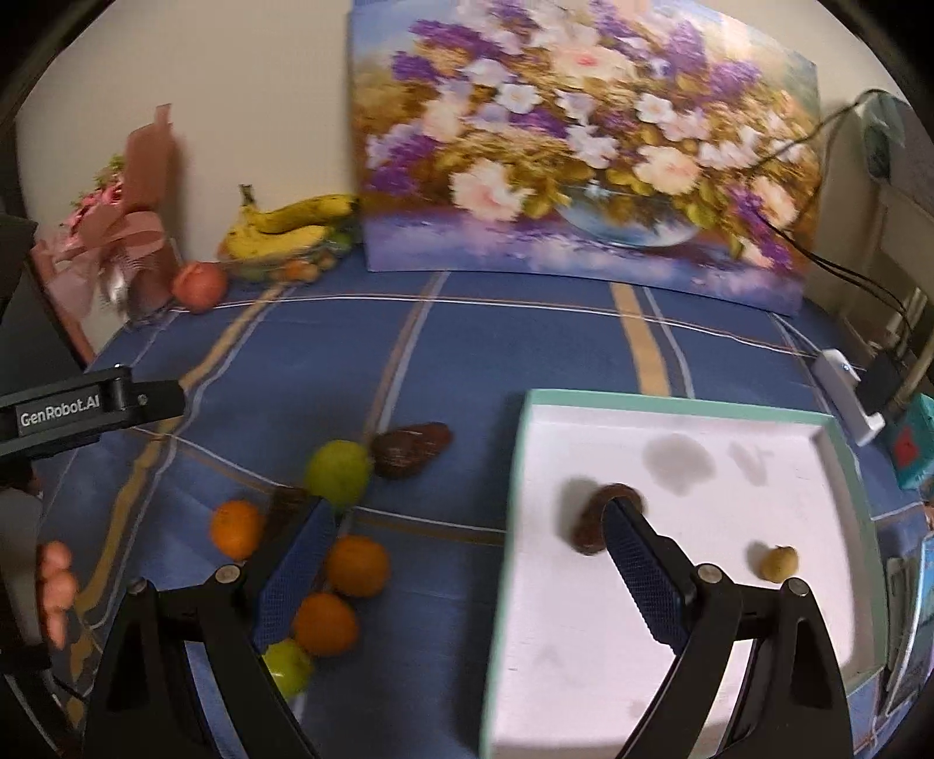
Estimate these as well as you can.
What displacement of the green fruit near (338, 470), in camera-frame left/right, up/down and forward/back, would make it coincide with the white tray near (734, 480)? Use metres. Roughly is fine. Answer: right 0.27 m, then down 0.02 m, then forward 0.00 m
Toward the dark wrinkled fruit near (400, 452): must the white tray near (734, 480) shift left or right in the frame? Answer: left
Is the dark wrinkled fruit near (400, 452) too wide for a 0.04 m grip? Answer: no
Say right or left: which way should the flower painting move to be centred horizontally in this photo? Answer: left
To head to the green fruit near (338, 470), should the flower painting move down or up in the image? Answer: down
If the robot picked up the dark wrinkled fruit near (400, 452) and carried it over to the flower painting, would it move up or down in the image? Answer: up
